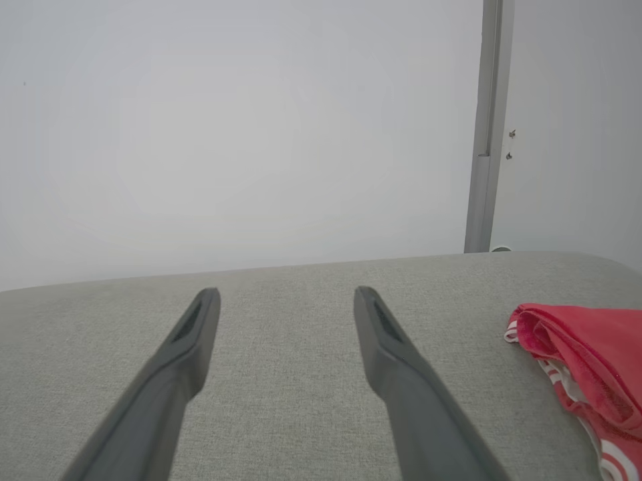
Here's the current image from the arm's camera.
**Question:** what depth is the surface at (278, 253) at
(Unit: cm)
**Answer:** 65 cm

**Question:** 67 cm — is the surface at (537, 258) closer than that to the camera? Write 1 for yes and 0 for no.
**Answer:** 1

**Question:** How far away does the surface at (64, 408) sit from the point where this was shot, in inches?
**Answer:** 11 in

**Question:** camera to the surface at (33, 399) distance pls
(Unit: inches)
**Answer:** 11 in

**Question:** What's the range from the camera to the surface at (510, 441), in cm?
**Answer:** 22 cm

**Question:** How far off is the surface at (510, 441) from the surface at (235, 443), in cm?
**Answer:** 18 cm

